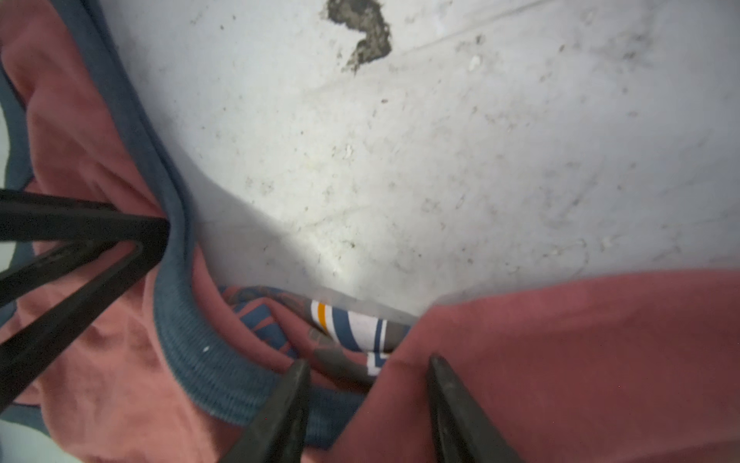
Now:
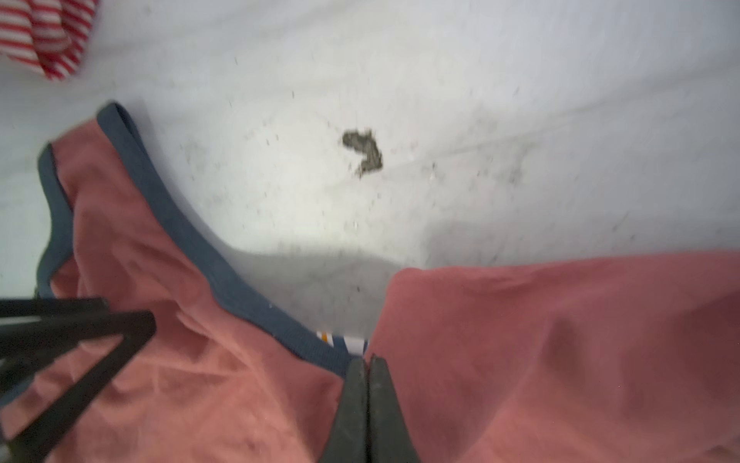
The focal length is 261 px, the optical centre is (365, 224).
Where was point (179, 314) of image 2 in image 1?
hidden
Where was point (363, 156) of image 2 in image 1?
[360, 35]
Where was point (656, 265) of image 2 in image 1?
out of view
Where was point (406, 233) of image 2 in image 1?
[425, 160]
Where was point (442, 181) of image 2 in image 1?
[492, 68]
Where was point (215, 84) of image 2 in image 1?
out of view
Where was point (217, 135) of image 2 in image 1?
[157, 24]
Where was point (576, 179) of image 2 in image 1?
out of view
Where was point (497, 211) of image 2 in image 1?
[591, 117]
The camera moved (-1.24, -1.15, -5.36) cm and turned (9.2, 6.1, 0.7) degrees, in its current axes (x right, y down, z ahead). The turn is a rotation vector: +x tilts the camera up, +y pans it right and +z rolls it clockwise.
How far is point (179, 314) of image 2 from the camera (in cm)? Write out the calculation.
Same point in image 1: hidden, so can't triangulate
Estimated depth ≈ 17.0 cm
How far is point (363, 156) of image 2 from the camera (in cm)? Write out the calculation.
Same point in image 1: (360, 35)
Lens distortion: small, but non-square pixels can throw off triangulation
Estimated depth ≈ 16.2 cm
